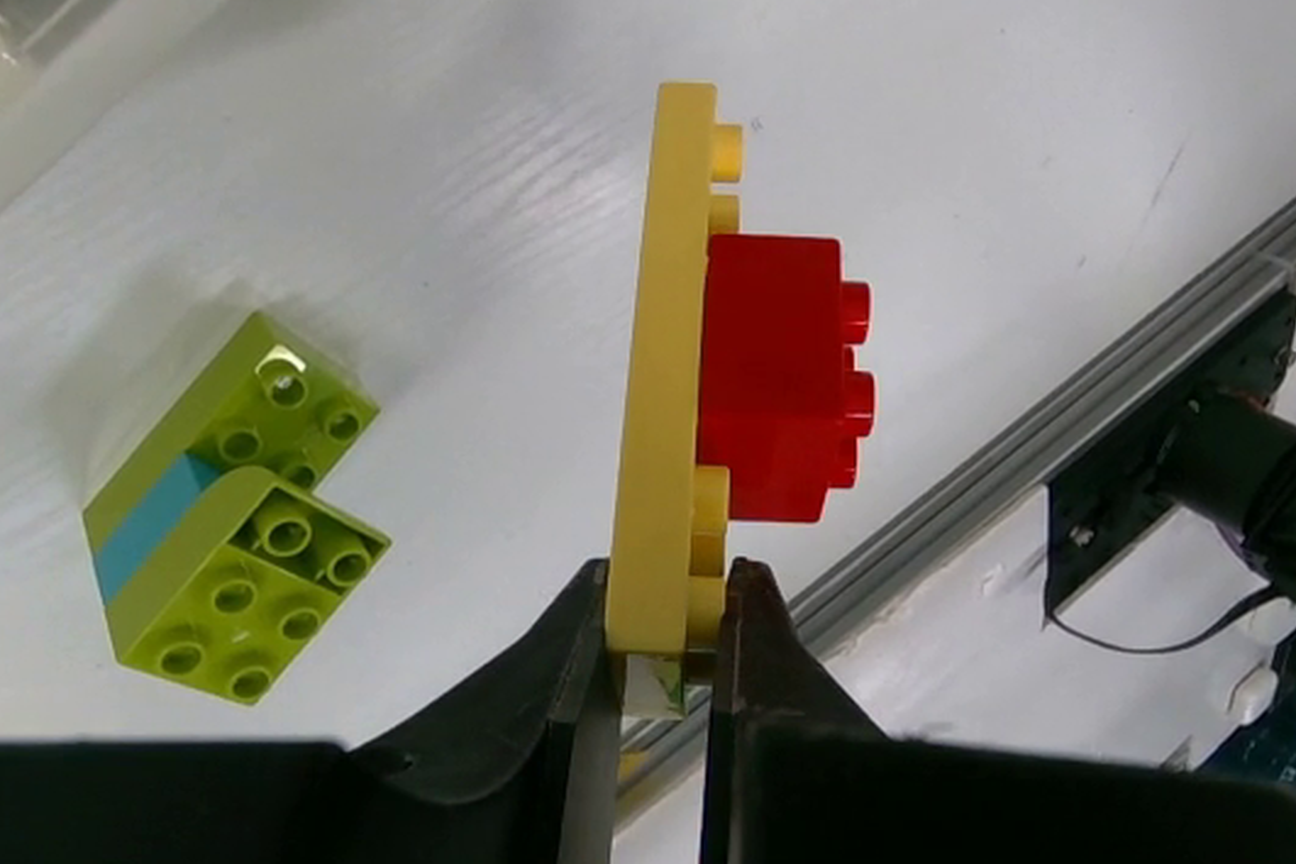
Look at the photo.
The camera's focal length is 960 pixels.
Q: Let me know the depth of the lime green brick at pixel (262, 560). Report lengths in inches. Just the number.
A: 7.5
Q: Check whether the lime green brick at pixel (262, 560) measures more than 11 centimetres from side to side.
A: no
